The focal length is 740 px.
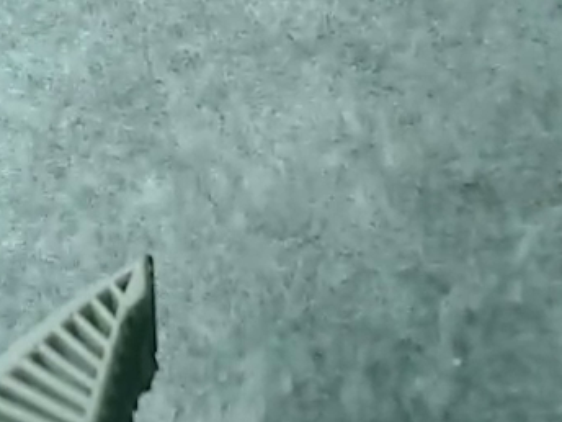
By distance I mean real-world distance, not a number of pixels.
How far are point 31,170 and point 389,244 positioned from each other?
10.1 cm

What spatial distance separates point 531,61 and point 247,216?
0.099 meters

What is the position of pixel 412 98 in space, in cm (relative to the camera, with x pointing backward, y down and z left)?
(-21.9, -3.3, -3.9)

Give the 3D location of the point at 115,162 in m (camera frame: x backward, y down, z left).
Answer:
(-0.206, -0.014, 0.047)

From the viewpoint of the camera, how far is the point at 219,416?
0.187 m

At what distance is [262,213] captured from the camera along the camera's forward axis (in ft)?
0.670

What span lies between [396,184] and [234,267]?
0.169ft

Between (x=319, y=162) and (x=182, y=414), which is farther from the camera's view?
(x=319, y=162)

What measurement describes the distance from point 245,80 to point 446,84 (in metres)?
0.060

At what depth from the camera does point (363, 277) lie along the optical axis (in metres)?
0.201

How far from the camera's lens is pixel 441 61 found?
22.3 cm

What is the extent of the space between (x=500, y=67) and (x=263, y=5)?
74 mm

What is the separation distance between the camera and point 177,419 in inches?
7.31

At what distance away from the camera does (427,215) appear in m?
0.207

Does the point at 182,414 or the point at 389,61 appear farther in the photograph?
the point at 389,61

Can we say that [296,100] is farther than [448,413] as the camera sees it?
Yes

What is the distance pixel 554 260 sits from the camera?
0.675ft

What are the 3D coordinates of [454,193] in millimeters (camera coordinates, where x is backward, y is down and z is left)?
(-210, -5, -49)

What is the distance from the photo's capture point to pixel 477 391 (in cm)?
19.3

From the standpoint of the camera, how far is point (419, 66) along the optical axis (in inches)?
8.74

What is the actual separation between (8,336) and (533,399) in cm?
13.5
